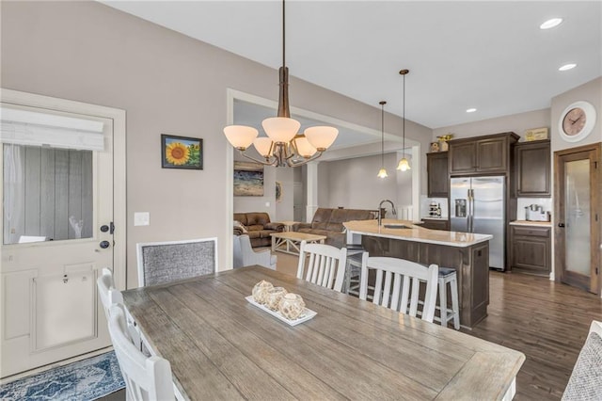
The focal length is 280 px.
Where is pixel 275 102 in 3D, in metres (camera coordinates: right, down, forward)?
(-0.31, -1.18, 3.38)

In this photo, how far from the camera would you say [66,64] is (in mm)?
2150

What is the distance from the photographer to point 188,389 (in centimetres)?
82

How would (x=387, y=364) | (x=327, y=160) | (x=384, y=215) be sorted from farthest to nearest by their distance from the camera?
(x=327, y=160)
(x=384, y=215)
(x=387, y=364)

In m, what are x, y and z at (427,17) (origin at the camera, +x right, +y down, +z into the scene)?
(1.10, -1.59, 2.44)

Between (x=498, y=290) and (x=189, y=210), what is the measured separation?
426 cm

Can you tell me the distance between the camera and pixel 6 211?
199 cm

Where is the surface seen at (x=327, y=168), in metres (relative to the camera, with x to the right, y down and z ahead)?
(1.03, -1.21, 10.80)

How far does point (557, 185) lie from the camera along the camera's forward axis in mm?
4328

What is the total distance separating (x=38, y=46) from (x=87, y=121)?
57 cm

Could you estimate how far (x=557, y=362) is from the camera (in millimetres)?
2244

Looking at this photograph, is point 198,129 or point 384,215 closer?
point 198,129

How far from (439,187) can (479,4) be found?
431cm

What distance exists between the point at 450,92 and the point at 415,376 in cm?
437

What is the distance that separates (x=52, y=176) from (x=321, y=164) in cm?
893

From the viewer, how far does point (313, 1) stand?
7.31 ft

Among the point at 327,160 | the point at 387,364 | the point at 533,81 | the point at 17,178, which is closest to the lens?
the point at 387,364

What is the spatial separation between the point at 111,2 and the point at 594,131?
5.73 m

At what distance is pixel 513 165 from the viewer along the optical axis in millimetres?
5141

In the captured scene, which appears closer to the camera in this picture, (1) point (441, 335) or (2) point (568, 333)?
(1) point (441, 335)

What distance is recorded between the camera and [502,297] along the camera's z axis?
3.70 metres

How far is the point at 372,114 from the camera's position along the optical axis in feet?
15.8
